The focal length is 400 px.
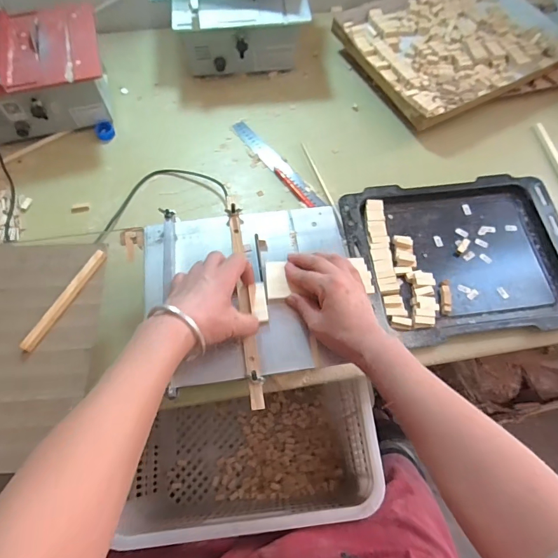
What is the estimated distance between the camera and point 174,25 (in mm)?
682

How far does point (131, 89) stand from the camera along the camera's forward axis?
31.33 inches

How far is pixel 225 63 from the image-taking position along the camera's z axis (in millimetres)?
779

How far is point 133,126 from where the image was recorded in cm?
75.9

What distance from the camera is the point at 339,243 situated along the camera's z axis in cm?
54.5

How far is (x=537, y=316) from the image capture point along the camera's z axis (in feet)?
1.938

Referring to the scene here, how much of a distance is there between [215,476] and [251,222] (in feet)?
1.950

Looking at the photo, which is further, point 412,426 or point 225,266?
point 225,266

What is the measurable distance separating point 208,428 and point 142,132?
0.637m

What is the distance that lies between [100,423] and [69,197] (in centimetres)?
51.8

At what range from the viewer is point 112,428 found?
0.292 meters

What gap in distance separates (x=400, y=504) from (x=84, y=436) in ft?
1.619

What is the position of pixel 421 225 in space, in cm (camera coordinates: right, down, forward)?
(24.1, -9.0, 66.8)

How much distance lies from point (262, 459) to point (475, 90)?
33.30 inches

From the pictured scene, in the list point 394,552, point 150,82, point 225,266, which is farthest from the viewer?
point 150,82

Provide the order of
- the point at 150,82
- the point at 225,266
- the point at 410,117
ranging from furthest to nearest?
1. the point at 150,82
2. the point at 410,117
3. the point at 225,266

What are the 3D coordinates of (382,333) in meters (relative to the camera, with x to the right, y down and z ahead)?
(0.109, 0.058, 0.417)

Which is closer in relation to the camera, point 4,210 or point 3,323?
point 3,323

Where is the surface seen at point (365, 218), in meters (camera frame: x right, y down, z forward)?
(0.141, -0.098, 0.649)

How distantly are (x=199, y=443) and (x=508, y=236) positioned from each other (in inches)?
29.36

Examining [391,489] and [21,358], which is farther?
[391,489]

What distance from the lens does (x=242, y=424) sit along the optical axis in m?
0.877

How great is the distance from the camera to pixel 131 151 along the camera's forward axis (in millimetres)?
730
